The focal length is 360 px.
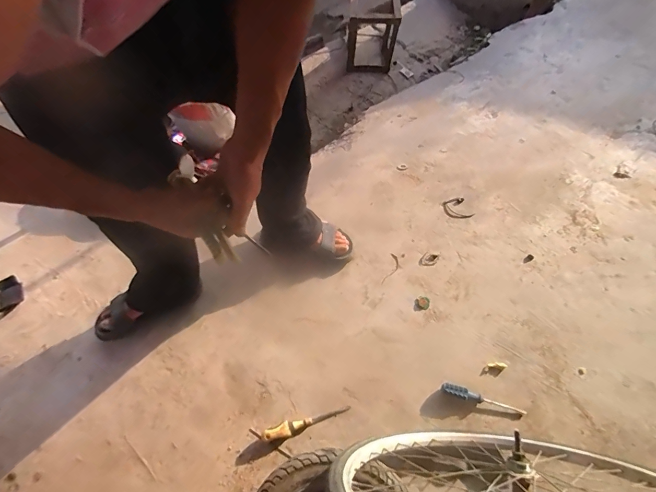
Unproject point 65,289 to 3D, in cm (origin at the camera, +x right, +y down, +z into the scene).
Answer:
(-86.0, 14.1, 119.6)

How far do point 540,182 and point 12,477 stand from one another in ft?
5.44

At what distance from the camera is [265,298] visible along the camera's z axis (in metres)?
1.04

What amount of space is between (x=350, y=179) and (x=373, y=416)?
747mm

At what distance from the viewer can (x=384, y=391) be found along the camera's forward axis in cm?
90.9

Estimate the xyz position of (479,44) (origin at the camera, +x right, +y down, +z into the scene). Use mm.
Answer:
(727, -968, 1754)

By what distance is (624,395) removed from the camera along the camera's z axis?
2.857 ft

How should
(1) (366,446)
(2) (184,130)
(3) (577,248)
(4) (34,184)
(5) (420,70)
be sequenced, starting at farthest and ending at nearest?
(5) (420,70) > (2) (184,130) > (3) (577,248) > (1) (366,446) > (4) (34,184)

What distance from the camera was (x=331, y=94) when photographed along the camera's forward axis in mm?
1758

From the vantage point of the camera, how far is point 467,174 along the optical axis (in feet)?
3.91

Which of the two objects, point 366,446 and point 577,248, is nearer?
point 366,446

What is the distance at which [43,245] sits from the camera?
1.25 meters

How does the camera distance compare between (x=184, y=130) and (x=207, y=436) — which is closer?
(x=207, y=436)

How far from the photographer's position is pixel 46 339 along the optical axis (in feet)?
3.55

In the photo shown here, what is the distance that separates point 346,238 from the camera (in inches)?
42.79

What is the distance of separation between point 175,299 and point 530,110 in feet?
4.50

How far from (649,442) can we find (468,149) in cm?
92.8

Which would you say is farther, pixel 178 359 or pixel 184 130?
pixel 184 130

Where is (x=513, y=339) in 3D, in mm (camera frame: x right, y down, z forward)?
(481, 243, 945)

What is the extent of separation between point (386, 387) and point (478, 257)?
45.9 cm

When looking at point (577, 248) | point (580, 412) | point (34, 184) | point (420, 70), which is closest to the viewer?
point (34, 184)

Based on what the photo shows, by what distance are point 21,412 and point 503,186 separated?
1.51 metres

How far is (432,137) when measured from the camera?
1.30 meters
